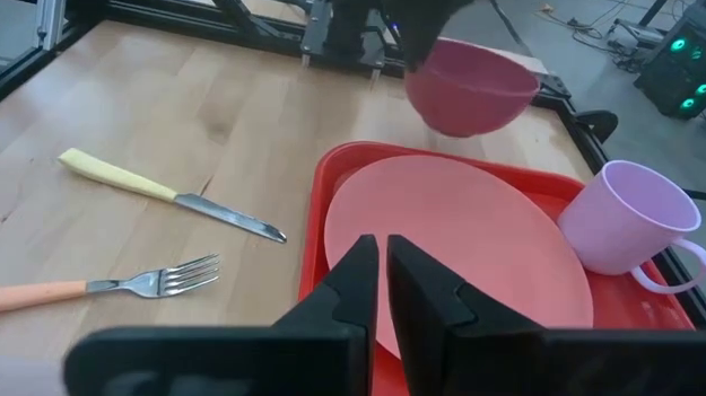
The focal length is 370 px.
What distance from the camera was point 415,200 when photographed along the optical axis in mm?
389

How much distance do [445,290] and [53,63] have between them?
0.545m

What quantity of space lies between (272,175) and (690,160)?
319.3cm

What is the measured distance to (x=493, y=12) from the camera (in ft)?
12.027

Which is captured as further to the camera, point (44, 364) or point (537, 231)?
point (537, 231)

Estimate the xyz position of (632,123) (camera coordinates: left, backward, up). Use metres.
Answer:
(-2.053, -2.691, 0.548)

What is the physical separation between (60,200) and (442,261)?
0.341 meters

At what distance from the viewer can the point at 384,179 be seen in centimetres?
38.5

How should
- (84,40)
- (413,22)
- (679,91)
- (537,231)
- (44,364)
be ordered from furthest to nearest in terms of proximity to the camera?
(679,91) > (84,40) > (537,231) > (413,22) > (44,364)

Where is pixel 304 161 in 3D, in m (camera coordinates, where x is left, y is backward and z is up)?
(0.053, -0.402, 0.040)

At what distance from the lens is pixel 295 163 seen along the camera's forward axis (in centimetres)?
39.7

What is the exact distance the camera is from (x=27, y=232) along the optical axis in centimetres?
28.3

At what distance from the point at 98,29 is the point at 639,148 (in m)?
3.030

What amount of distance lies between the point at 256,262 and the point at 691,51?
149.52 inches

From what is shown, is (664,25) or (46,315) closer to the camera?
(46,315)

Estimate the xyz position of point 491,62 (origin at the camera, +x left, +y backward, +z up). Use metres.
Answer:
(-0.169, -0.444, 0.165)

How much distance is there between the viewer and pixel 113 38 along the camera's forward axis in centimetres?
48.6

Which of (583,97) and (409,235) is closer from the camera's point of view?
(409,235)

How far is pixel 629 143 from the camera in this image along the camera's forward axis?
98.20 inches

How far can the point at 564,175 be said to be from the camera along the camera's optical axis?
44.7 cm

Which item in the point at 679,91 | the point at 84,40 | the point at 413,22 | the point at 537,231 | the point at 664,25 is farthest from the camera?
the point at 664,25

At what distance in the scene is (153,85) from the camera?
1.433 feet

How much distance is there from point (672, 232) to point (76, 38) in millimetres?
692
